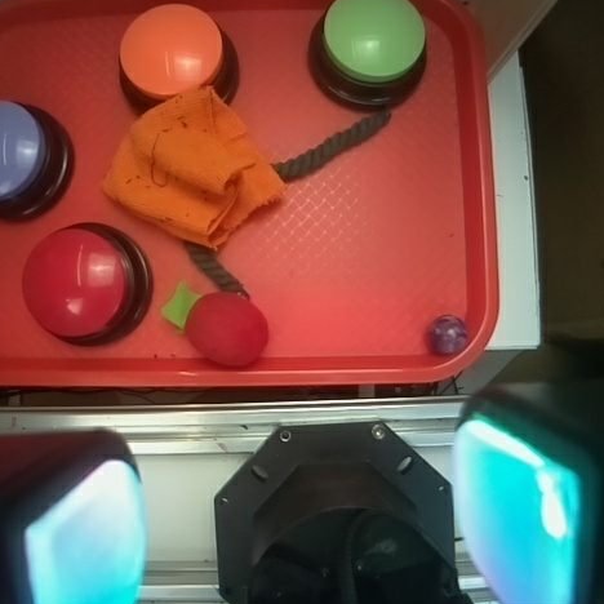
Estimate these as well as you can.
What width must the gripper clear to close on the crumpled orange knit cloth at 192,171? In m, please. 0.094 m
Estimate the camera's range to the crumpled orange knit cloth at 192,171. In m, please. 0.250 m
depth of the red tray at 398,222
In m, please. 0.305 m
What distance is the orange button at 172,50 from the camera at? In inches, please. 11.0 in
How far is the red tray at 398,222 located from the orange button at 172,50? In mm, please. 195 mm
